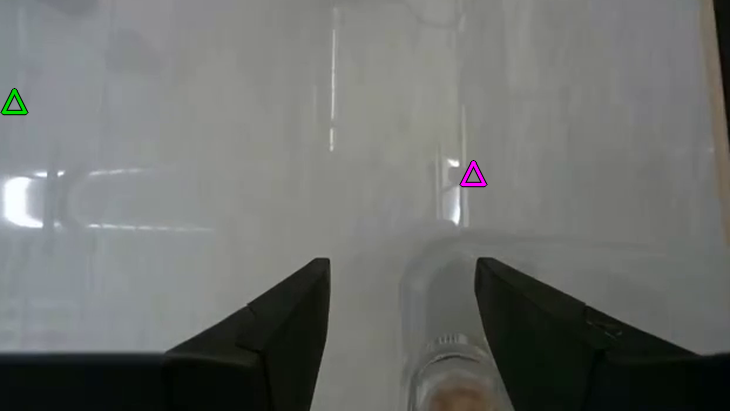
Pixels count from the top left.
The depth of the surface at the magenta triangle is 0.198 m.
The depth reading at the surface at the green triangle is 0.245 m.
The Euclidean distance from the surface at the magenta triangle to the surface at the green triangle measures 0.290 m.
